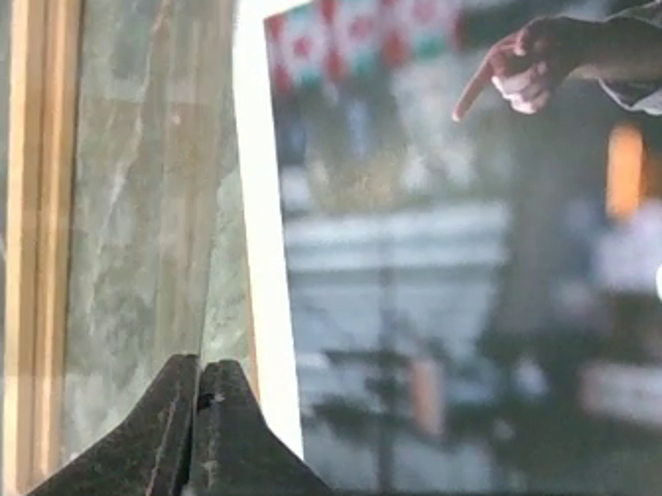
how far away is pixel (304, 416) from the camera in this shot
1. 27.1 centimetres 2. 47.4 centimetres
1
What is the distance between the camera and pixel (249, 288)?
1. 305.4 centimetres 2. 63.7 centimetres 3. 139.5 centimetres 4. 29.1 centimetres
4
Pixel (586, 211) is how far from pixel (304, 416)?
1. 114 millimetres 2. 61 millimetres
1
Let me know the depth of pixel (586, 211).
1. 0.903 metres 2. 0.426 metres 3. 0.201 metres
3
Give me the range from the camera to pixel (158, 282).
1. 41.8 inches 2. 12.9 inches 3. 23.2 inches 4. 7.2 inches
2
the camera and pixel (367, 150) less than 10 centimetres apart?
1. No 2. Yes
1
